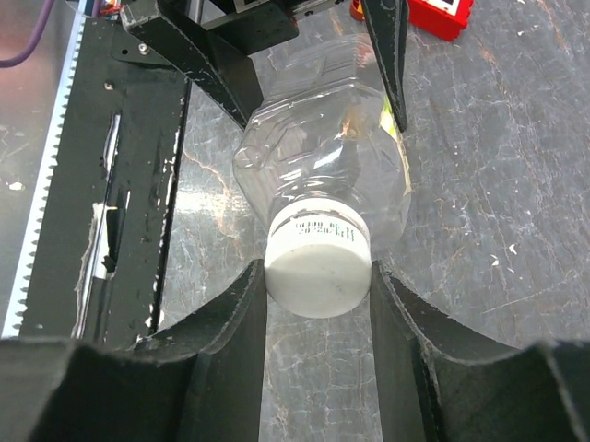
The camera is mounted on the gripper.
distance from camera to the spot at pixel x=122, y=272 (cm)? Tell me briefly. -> 38.7 centimetres.
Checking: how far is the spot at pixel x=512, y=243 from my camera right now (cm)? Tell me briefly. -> The camera is 40.0 centimetres from the spot at pixel x=512, y=243.
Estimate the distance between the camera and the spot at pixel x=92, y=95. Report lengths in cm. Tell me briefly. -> About 42.2 centimetres from the camera.
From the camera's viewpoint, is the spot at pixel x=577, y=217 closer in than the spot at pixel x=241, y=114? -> Nope
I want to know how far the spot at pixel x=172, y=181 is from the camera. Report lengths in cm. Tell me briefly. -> About 40.8 centimetres from the camera.
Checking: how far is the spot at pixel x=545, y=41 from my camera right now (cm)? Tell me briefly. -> I'd say 45.6 centimetres.
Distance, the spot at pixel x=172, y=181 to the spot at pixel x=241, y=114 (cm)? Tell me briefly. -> Around 19.6 centimetres, point to point.
